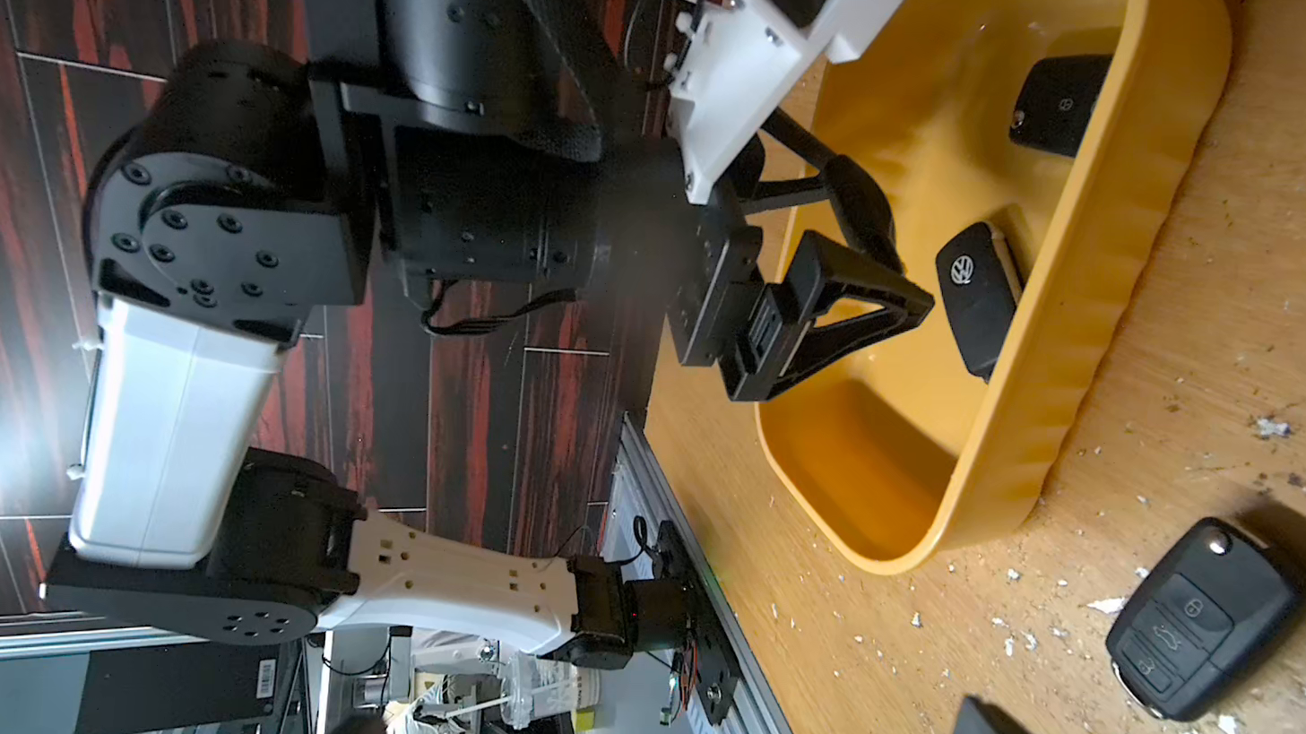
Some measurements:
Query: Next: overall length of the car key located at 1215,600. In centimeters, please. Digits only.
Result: 6.4
